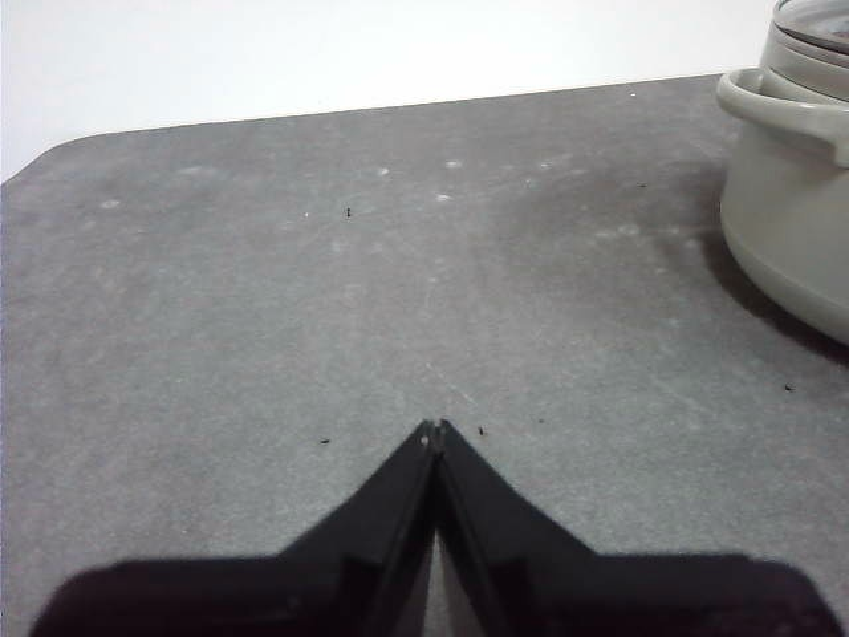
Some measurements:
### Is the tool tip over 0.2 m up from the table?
no

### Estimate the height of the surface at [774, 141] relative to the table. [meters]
It's 0.097 m up.

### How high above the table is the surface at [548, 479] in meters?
Its height is 0.000 m.

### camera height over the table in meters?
It's 0.209 m up.

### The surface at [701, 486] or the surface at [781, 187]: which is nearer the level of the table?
It's the surface at [701, 486].

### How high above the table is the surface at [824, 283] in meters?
It's 0.044 m up.

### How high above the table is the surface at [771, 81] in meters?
Its height is 0.119 m.

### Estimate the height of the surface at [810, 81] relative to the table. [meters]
It's 0.125 m up.

